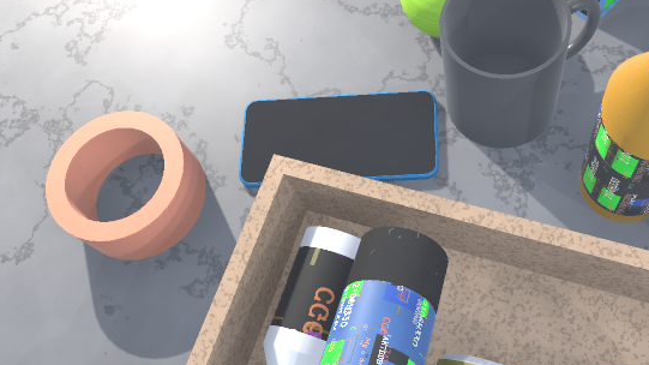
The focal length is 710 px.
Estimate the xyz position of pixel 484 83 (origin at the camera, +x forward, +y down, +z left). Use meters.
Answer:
(0.464, -0.066, -0.106)

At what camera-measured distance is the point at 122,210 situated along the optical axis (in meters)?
0.594

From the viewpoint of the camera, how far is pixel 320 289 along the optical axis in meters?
0.475

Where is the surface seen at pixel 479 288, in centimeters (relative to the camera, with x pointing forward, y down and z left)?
(50.8, 7.7, -11.1)

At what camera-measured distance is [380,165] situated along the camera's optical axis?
55.5cm

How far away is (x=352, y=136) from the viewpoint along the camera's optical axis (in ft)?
1.868

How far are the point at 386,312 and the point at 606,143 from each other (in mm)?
171

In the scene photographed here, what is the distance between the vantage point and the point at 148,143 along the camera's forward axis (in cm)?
58.9

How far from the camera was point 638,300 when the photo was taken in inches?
18.97

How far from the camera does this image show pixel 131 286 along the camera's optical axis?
567mm

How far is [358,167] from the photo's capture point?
55.8 cm

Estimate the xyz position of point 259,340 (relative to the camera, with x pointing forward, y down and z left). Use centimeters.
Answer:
(52.7, 11.3, 4.6)

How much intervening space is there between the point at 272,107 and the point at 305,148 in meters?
0.048

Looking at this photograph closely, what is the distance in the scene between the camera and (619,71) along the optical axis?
1.328ft
